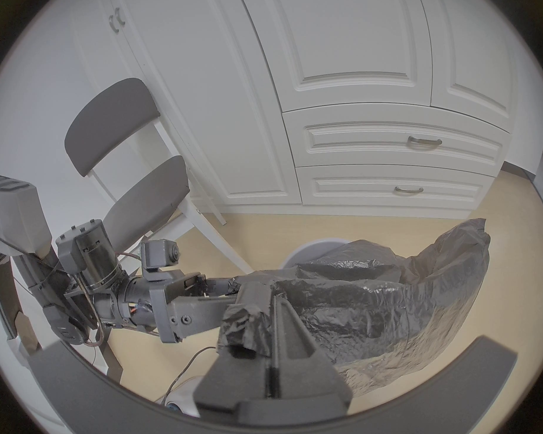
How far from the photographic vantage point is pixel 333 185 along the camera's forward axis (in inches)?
20.17

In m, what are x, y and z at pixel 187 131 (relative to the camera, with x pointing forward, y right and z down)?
(0.473, -0.304, -0.313)

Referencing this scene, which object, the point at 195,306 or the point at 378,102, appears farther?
the point at 378,102

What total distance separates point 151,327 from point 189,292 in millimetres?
61

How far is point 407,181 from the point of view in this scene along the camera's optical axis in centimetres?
39.9

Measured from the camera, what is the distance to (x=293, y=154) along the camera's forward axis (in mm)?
463

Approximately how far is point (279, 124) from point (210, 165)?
336mm

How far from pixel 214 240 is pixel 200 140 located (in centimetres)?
38.4

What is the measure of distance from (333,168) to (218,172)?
44.3cm

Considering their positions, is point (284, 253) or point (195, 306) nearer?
point (195, 306)

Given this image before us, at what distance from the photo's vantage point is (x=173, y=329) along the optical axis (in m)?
0.09

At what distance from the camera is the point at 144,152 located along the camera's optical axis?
59.6 centimetres

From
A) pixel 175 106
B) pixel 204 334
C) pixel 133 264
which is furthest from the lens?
pixel 204 334

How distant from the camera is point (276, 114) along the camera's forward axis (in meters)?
0.38

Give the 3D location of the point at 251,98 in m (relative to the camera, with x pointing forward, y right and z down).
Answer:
(0.351, -0.052, -0.323)

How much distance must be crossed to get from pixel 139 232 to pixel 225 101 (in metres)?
0.41

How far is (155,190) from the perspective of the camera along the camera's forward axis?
311 mm

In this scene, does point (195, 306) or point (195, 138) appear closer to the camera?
point (195, 306)

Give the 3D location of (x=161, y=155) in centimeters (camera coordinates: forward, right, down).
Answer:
(59.0, -51.5, -29.1)

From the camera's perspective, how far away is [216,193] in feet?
2.36

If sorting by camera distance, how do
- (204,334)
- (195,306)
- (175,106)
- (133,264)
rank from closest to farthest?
(195,306)
(133,264)
(175,106)
(204,334)

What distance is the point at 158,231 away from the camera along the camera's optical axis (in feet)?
0.91

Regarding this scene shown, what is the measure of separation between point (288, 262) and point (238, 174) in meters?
0.42
